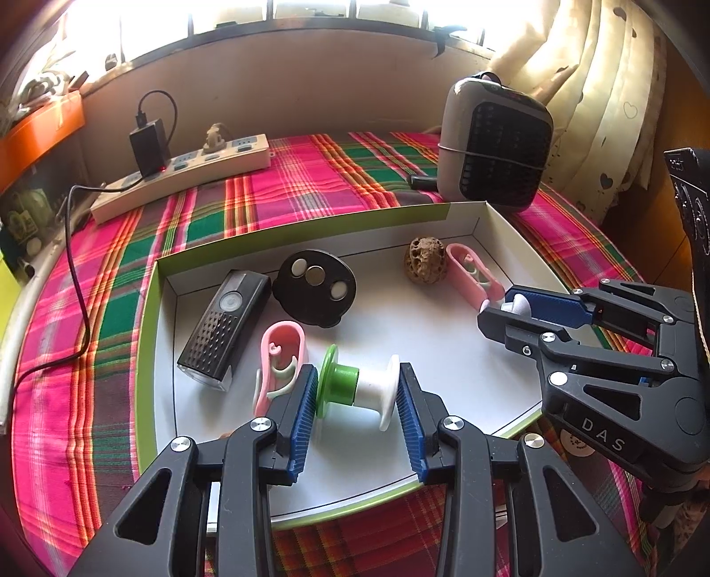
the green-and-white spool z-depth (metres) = 0.101
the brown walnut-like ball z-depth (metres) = 0.157
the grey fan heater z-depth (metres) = 0.182
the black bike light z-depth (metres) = 0.121
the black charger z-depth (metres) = 0.217
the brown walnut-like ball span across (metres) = 0.027
